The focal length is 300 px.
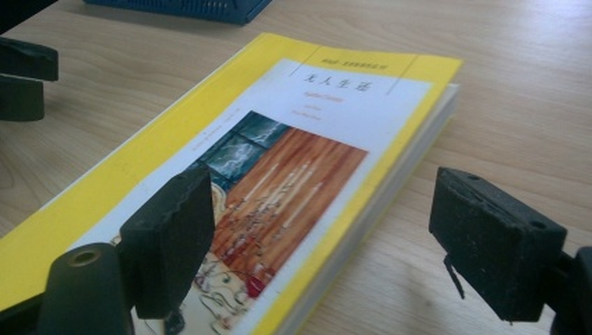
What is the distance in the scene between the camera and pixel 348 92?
0.520ft

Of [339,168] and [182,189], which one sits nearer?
[182,189]

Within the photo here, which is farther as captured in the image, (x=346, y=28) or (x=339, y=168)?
(x=346, y=28)

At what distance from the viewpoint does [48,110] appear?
0.808ft

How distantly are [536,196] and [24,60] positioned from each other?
322 mm

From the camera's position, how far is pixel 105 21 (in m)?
0.327

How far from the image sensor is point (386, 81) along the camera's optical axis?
15.6 centimetres

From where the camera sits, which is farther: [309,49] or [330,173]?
[309,49]

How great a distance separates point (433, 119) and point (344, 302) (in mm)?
91

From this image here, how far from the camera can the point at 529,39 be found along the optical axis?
194mm

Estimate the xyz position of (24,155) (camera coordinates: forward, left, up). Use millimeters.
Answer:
(217, 195, 9)

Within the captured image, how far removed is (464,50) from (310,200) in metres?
0.158

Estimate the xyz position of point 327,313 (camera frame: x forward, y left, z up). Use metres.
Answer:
(0.125, -0.014, -0.060)

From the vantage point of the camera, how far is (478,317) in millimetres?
116

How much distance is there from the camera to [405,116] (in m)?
0.138

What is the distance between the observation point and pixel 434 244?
134 millimetres

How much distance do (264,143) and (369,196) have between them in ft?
0.200
